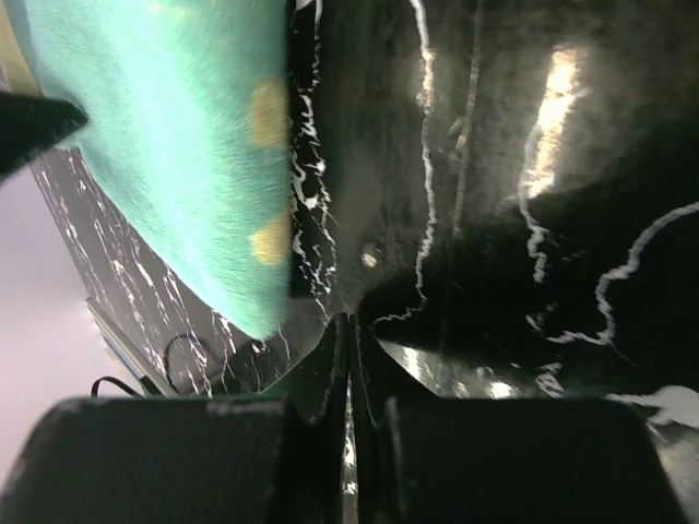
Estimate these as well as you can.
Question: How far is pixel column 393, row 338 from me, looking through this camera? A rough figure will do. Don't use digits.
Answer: Fourteen centimetres.

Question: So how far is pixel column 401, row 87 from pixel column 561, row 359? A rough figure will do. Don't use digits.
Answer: Seven centimetres.

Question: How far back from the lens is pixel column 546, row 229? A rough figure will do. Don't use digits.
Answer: Nine centimetres.

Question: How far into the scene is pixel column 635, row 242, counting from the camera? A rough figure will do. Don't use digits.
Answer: Eight centimetres.

